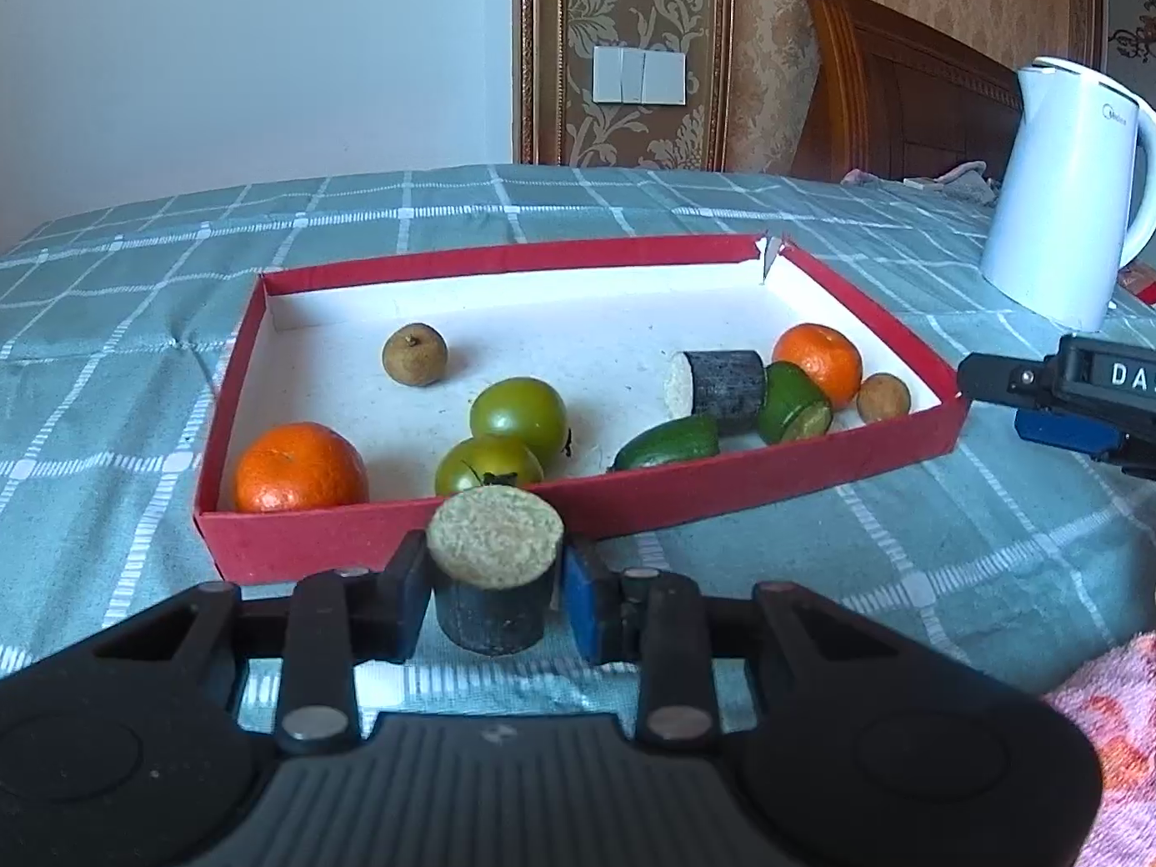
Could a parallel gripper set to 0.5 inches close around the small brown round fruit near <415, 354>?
No
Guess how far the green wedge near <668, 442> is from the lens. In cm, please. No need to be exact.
Approx. 21 centimeters
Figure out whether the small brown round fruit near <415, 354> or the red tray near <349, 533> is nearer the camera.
The red tray
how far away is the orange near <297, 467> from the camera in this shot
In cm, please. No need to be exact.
Approx. 18 centimeters
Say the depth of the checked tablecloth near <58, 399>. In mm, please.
Approx. 278 millimeters
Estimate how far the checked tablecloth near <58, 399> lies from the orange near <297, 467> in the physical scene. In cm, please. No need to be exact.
Approx. 20 centimeters
